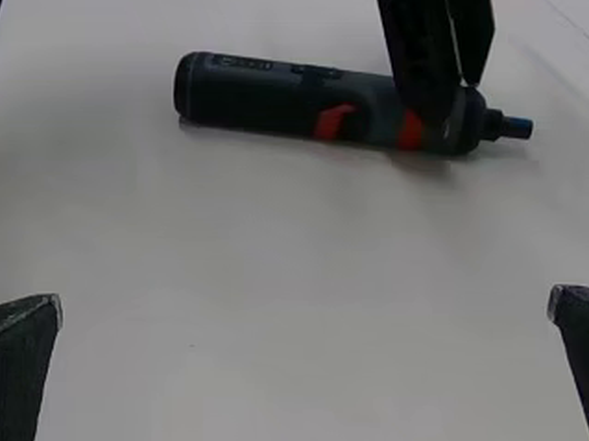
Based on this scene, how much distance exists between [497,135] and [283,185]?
0.108 metres

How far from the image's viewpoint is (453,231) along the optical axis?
0.312 m

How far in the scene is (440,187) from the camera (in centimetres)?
33.6

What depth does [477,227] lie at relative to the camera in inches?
12.43

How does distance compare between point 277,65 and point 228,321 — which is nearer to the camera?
point 228,321

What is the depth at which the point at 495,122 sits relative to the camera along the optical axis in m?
0.351

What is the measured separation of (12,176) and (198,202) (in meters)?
0.085

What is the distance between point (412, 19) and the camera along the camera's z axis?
0.312m

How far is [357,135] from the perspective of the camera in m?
0.352

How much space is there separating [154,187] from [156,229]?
0.095 feet

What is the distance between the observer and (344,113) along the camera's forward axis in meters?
0.347

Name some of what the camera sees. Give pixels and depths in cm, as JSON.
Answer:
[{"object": "screwdriver", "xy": [300, 104], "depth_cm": 34.7}]

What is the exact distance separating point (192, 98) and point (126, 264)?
10.6 centimetres

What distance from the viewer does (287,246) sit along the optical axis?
0.963 feet

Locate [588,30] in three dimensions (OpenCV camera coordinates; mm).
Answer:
(192, -125, 499)

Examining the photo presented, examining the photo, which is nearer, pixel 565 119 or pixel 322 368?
pixel 322 368

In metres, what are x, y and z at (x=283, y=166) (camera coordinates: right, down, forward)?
(-0.005, -0.024, 0.337)

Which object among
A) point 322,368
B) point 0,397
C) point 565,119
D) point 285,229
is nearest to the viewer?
point 0,397
